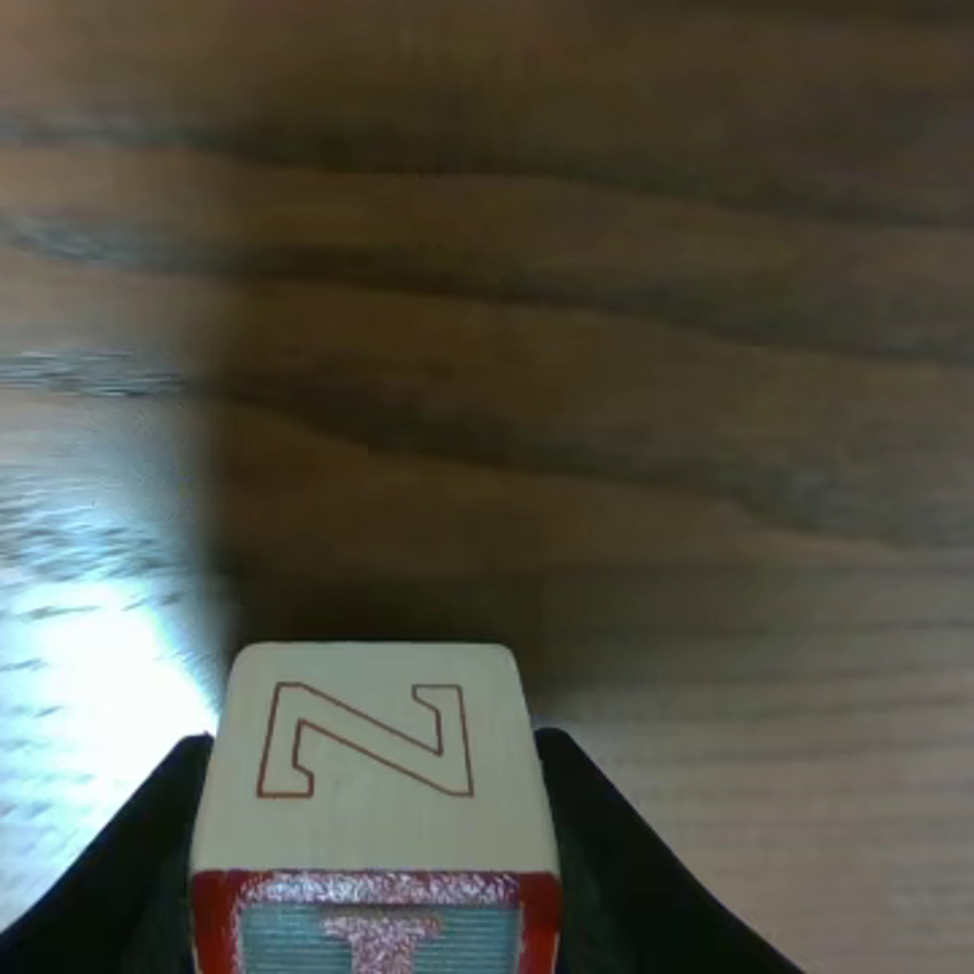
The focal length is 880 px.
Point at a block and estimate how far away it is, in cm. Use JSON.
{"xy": [377, 867], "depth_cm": 6.9}
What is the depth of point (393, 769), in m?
0.08
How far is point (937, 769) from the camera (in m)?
0.11
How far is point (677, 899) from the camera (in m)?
0.06
